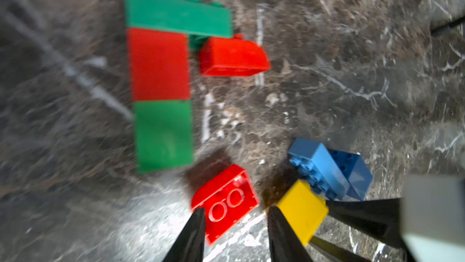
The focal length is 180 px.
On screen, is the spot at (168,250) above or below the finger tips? Below
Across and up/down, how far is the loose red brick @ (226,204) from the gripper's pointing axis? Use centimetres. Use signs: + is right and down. (-0.6, +3.2)
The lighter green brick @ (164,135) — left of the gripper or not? Yes
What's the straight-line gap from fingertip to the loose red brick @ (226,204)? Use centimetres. 4.4
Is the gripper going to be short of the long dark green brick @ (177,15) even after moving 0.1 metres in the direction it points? No
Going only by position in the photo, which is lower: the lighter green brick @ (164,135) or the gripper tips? The gripper tips
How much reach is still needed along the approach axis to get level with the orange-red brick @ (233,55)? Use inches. 2.6
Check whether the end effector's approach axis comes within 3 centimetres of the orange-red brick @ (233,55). No
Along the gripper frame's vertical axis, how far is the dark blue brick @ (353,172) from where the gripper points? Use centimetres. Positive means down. +4.8
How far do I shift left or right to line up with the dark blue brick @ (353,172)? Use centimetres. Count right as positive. +12.7
